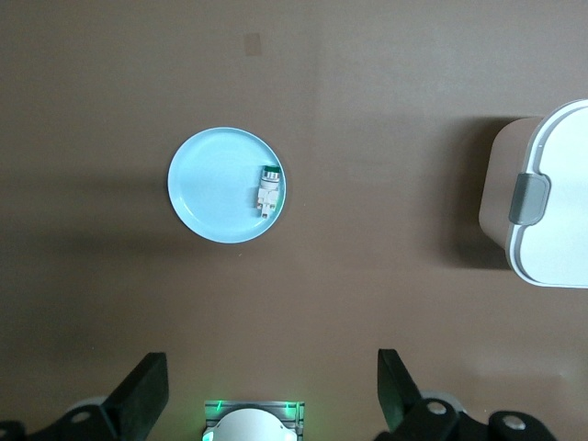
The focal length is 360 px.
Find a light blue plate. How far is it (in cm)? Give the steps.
Location: (215, 169)
Endpoints: (168, 185), (285, 185)
Apparent size = 285 − 168 = 117 px
Real size ≈ 18.4 cm
Distance from the camera = focal length × real size / apparent size = 360 × 18.4 / 117 = 56.6 cm
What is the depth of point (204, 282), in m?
0.626
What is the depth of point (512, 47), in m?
0.526
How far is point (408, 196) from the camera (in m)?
0.589
